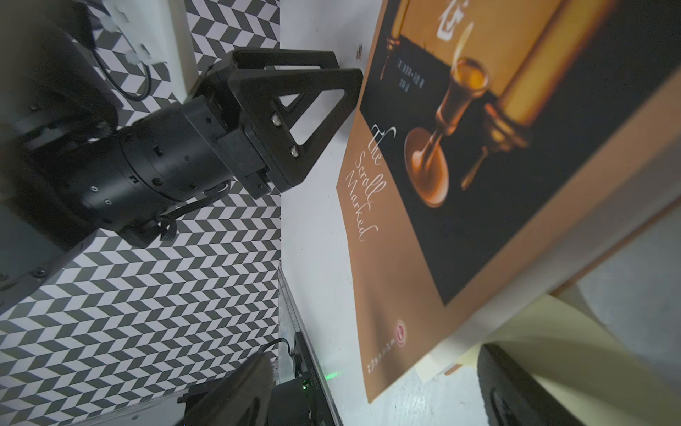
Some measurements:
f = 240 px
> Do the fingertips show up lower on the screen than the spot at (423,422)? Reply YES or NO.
NO.
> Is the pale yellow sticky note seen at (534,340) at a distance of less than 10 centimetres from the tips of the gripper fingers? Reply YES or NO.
YES.
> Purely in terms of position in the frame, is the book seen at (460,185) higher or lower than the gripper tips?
Higher.
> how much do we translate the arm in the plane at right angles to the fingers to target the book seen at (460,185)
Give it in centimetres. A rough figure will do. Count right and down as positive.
[+3, -6]
